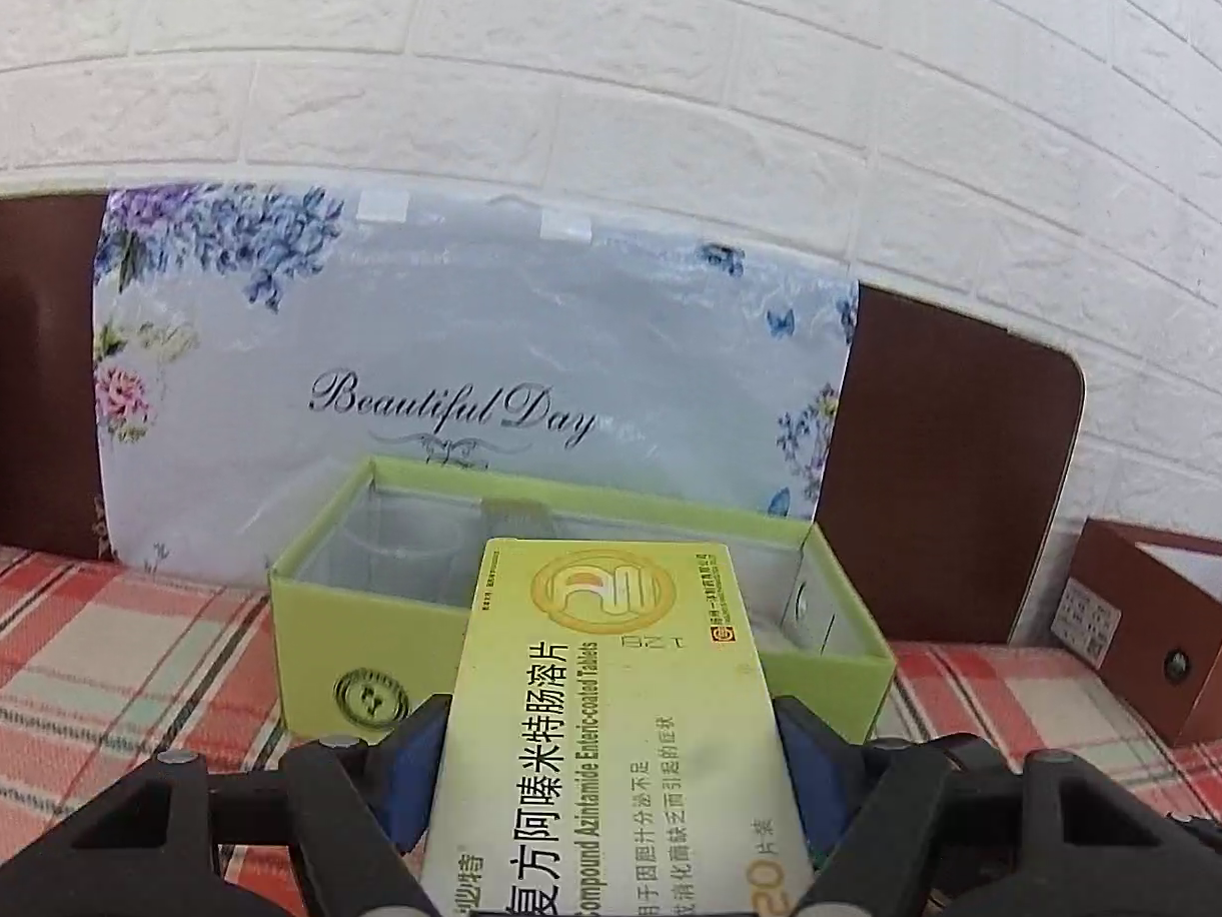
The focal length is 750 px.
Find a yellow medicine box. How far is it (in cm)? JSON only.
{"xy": [614, 702], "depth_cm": 13.9}
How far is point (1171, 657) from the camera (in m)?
0.42
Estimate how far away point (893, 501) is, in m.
0.49
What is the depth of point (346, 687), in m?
0.31
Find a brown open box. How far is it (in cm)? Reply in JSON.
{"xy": [1214, 642], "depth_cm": 38.3}
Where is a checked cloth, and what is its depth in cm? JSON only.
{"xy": [53, 682], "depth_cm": 30.8}
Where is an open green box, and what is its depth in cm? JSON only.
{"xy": [353, 622], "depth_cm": 29.8}
